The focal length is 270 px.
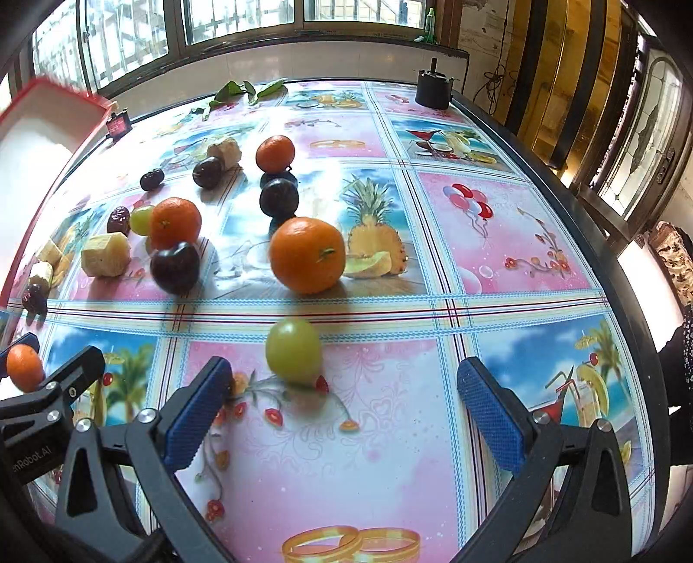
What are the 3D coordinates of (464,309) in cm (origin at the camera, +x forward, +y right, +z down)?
(13.1, 6.4, 1.3)

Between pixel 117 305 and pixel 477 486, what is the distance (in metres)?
0.22

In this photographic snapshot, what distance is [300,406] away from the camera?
0.10 m

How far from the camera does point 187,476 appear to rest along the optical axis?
79 millimetres

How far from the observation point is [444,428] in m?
0.10

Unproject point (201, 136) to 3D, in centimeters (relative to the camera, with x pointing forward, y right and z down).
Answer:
(27.6, -18.9, -19.8)

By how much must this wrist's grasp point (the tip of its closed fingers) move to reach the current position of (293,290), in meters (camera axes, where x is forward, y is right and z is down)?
(0.001, -0.026, -0.034)

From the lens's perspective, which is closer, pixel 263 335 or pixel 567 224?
pixel 263 335

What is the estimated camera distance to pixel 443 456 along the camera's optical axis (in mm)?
89

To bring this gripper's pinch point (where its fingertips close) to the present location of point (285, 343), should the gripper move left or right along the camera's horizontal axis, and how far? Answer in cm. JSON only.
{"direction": "left", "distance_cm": 2.3}

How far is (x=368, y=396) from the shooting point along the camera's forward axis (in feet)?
0.35

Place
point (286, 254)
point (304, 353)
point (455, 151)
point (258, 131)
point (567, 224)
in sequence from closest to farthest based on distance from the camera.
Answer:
point (304, 353), point (286, 254), point (567, 224), point (455, 151), point (258, 131)

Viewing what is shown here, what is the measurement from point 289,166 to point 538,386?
0.785 ft

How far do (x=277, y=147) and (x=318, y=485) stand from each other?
0.22 metres

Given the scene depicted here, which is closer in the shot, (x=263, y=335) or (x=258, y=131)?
(x=263, y=335)

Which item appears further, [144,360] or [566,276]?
[566,276]

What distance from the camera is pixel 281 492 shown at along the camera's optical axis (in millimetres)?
80

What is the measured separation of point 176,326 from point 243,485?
3.46 inches

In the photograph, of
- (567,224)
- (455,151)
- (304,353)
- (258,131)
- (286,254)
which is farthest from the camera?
(258,131)

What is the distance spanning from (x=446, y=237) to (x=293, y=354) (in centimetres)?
12.3

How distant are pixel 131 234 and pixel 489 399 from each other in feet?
0.84

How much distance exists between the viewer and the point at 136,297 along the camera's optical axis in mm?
131

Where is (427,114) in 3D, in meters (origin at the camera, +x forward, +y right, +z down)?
(0.319, 0.124, -0.251)

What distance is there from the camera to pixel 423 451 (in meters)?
0.09

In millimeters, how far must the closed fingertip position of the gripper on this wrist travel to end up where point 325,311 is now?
26

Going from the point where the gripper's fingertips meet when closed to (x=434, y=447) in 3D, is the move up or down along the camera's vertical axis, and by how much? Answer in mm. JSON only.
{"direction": "down", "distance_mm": 31}

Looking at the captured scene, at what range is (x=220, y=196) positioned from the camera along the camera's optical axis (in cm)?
18.7
